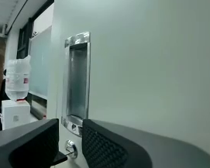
what is distance of the lock at pixel 70,150 to the camera
1: 135mm 2: 218mm
1: 135mm
I'd like the distance from the camera to pixel 71,80.
1: 78mm 2: 127mm
2: 127mm
what depth is pixel 100,49 at
1: 39mm 2: 23mm 3: 65mm 4: 110mm
4: 110mm
Give the 3D distance separating the lock at pixel 70,150 and pixel 36,109.
1: 1373mm 2: 3798mm 3: 825mm 4: 2283mm
4: 2283mm
camera to pixel 36,109 distance pls
1: 969mm 2: 2007mm
2: 2007mm
